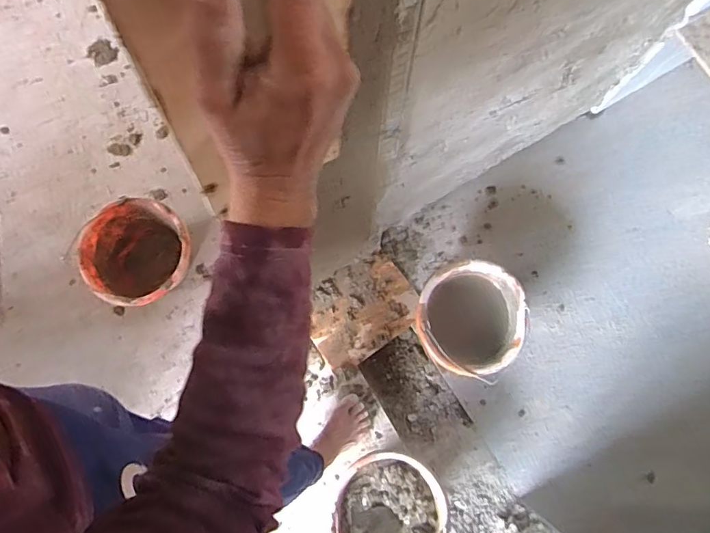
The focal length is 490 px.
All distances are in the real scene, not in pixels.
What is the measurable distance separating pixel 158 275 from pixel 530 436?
98.8 cm

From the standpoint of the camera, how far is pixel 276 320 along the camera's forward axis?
1.015ft

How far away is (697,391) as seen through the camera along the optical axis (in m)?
1.21

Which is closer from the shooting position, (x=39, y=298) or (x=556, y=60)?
(x=556, y=60)

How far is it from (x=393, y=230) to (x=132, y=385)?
0.75m

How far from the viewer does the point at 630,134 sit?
1.31 metres

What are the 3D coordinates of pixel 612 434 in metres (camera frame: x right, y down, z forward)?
(0.610, 0.399, 1.166)

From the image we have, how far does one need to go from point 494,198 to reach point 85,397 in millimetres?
1024

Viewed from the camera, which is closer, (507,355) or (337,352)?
(507,355)

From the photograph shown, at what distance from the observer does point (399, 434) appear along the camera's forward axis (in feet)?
3.88

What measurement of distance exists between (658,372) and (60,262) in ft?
4.90

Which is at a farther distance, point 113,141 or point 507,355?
point 113,141

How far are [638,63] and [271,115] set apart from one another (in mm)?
1160

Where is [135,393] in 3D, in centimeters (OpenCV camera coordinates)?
(-52.7, 30.7, 118.9)

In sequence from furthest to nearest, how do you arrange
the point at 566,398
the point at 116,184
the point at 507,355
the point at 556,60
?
the point at 116,184 → the point at 566,398 → the point at 507,355 → the point at 556,60

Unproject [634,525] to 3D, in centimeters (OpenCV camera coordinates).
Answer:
(62.3, 57.7, 110.0)

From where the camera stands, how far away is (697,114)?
131.6 centimetres

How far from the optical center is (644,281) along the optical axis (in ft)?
4.07

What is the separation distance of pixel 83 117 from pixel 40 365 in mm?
662

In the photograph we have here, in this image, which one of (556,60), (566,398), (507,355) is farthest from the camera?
(566,398)

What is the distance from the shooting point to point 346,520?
39.56 inches

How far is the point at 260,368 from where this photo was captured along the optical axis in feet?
1.02

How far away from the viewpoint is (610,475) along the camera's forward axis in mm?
1205
